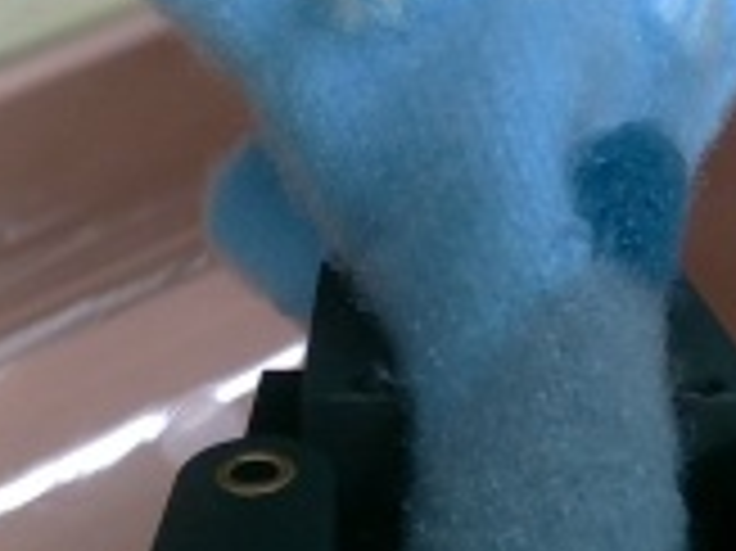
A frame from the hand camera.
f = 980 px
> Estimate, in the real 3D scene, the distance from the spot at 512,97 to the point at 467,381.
2.5 centimetres.
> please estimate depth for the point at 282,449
7.8 centimetres.
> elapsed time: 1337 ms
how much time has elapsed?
1337 ms have elapsed.
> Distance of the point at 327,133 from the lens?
9.2 centimetres.
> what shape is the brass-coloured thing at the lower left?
a round ring
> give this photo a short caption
fuzzy blue item up close
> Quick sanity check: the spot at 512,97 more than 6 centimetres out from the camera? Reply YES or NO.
YES.
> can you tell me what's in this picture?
a blurry close-up of something soft, fuzzy and blue in front of black gripper parts, with a shiny brownish surface behind.
